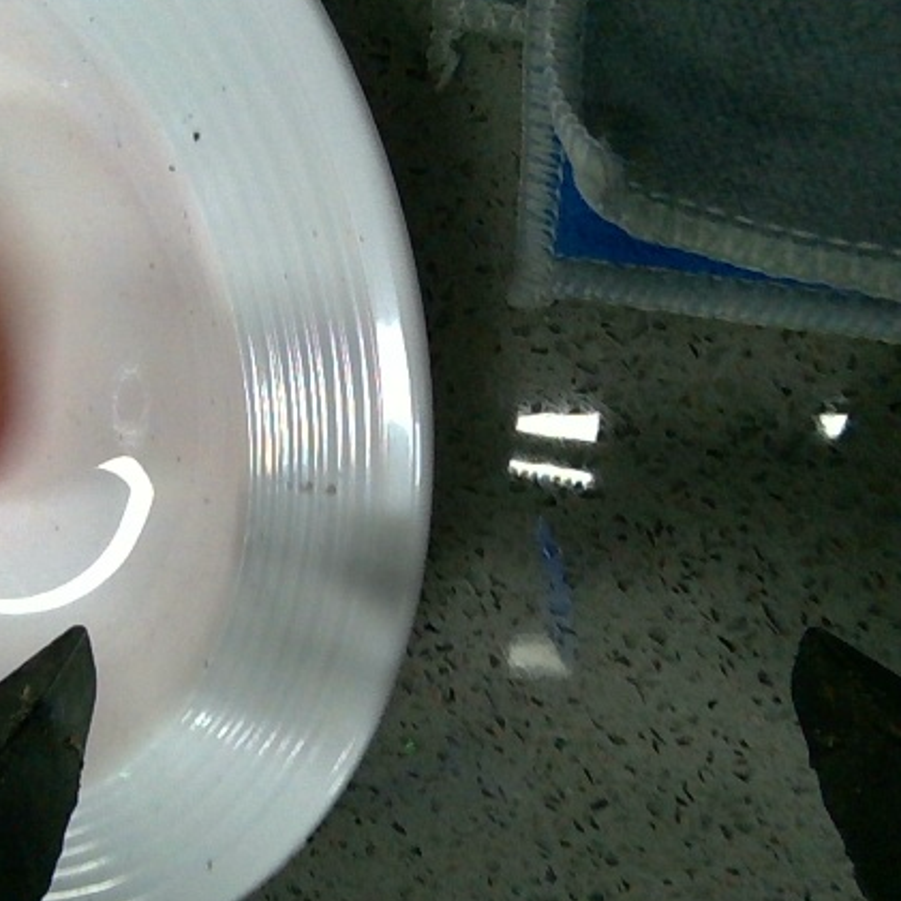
Q: The plate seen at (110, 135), relative to the gripper: left side or right side?
A: Left
Q: Determine the axial distance between the fingertips and the plate.
A: 6.6 cm
